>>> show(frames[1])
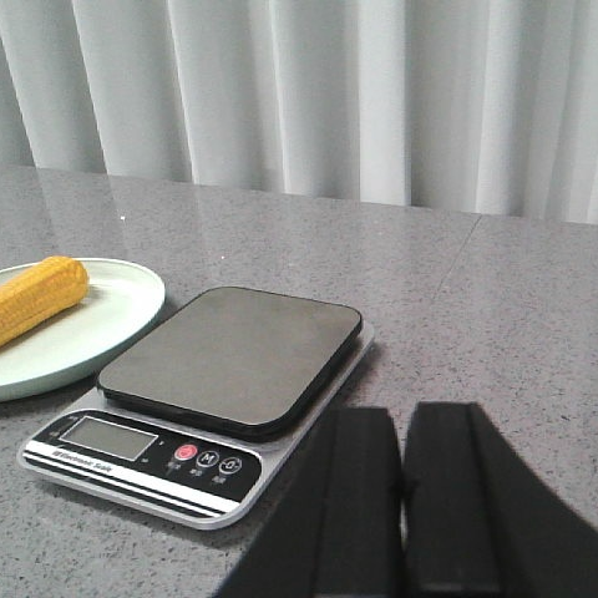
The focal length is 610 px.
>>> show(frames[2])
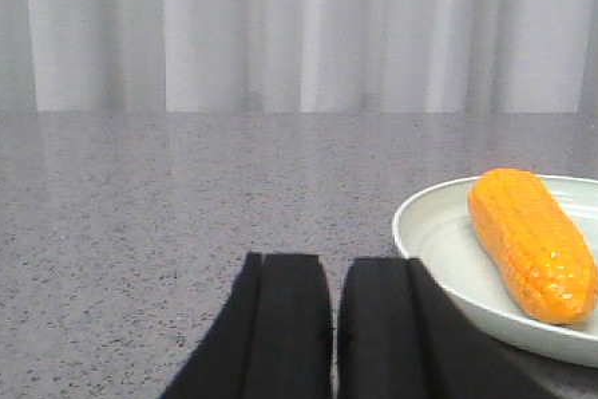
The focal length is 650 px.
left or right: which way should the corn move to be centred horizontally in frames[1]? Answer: right
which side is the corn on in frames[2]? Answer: right
